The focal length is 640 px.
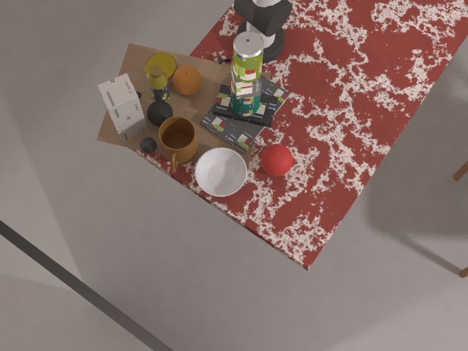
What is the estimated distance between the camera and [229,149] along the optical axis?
1606 mm

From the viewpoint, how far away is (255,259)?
7.798 feet

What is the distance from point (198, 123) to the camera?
166.6cm

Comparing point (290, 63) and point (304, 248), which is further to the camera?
point (290, 63)

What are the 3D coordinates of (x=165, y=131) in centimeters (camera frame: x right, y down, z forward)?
(-17.1, -10.9, 160.2)

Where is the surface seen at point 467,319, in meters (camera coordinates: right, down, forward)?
(0.844, 0.519, 2.308)

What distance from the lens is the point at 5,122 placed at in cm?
255.9

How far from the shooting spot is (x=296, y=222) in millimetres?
1578

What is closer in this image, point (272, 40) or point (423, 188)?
point (272, 40)

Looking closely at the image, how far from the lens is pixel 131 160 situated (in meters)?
2.507

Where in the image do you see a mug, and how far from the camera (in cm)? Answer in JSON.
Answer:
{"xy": [178, 138], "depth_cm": 164.7}

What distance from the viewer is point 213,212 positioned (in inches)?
95.97

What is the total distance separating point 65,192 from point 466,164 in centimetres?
151.1

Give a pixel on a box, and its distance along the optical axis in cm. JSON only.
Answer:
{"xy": [123, 107], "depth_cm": 149.0}

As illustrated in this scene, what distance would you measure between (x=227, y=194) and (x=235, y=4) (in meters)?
0.468

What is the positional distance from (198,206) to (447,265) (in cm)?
95.5

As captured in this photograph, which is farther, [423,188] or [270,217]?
[423,188]

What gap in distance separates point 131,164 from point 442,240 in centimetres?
122.3

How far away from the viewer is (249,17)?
1.569 m
